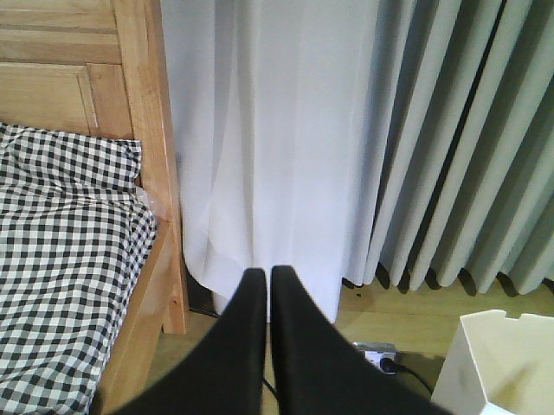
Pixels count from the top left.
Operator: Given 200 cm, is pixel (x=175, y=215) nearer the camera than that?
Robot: Yes
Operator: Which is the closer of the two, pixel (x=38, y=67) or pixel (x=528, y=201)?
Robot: pixel (x=38, y=67)
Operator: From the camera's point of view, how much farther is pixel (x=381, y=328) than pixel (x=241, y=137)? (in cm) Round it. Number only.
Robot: 32
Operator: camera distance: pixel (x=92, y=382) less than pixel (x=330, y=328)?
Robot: No
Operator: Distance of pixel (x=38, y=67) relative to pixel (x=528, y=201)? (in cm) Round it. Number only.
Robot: 118
